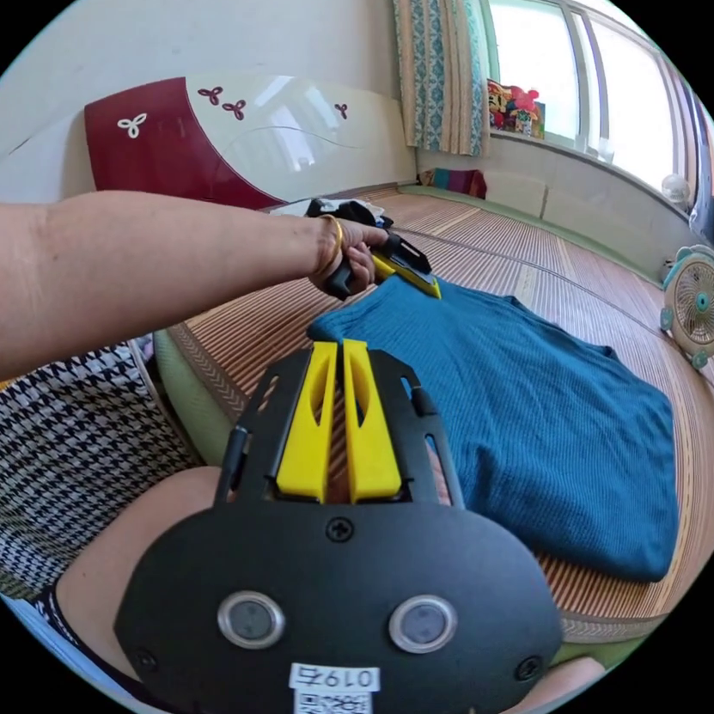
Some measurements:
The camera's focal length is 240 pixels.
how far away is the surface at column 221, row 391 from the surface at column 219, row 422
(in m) 0.054 m
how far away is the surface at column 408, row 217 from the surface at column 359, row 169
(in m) 0.674 m
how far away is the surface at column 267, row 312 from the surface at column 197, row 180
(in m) 0.810 m
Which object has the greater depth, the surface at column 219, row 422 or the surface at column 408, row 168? the surface at column 408, row 168
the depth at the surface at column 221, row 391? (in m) 0.364 m
